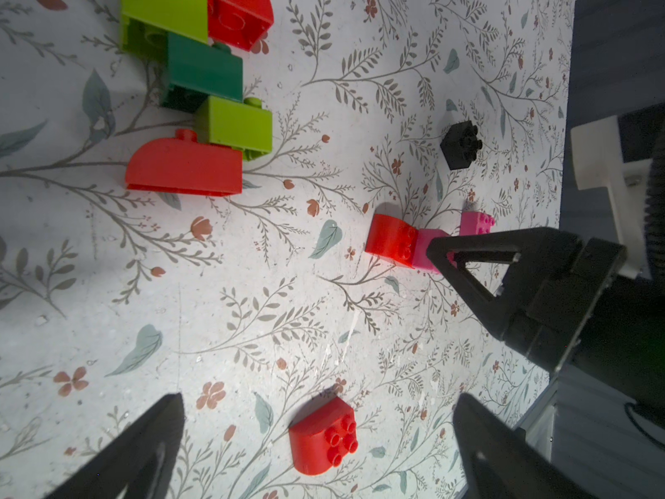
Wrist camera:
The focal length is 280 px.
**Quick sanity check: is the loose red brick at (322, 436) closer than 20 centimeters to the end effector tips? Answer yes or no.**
yes

